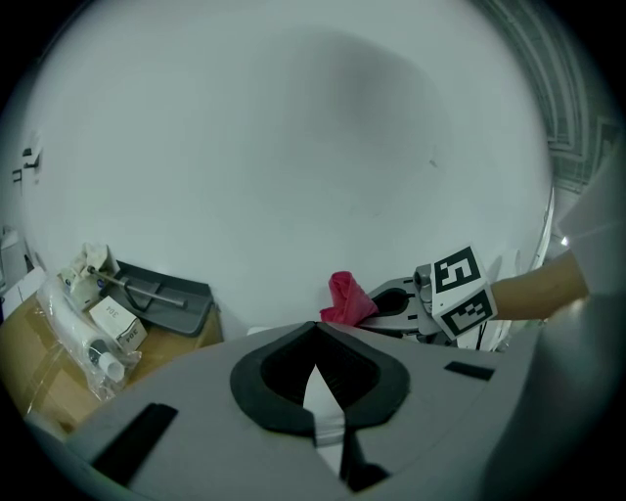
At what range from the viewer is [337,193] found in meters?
0.236

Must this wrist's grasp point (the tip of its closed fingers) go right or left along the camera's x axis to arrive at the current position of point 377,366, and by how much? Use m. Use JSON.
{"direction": "right", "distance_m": 0.018}

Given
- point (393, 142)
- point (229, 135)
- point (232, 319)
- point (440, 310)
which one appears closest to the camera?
point (440, 310)

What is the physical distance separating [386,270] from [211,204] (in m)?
0.368

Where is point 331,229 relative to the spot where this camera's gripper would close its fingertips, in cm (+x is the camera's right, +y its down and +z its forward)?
(2.2, -8.8, 14.7)

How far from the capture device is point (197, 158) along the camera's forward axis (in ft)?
0.594

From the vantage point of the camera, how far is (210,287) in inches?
10.54

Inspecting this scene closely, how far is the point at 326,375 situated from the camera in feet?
0.275

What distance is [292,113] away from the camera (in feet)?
0.589

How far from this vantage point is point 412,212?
0.265m

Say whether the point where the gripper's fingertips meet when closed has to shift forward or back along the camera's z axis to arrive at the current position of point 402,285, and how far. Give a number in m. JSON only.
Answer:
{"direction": "forward", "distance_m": 0.100}

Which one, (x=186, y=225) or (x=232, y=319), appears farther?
(x=232, y=319)

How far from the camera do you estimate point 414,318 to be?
6.36 inches

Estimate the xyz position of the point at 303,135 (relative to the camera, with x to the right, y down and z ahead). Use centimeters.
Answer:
(-1.6, -17.7, 19.5)

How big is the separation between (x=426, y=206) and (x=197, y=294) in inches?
20.74

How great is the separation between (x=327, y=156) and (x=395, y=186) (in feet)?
0.452

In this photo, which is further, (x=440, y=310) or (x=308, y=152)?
(x=308, y=152)

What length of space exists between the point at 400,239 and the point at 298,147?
260 millimetres

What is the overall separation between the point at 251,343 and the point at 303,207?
8.20 inches

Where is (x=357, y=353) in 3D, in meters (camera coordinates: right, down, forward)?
(0.021, 0.050, 0.060)

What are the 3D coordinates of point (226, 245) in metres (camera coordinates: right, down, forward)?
(-0.156, -0.008, 0.242)

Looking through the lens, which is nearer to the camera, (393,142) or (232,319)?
(393,142)

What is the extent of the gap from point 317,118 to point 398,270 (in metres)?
0.342

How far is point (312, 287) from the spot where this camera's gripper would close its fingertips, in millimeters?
188

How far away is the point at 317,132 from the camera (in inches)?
7.71

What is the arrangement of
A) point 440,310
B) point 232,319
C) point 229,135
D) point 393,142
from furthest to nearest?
point 232,319 > point 393,142 > point 229,135 > point 440,310

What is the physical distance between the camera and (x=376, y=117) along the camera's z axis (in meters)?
0.192
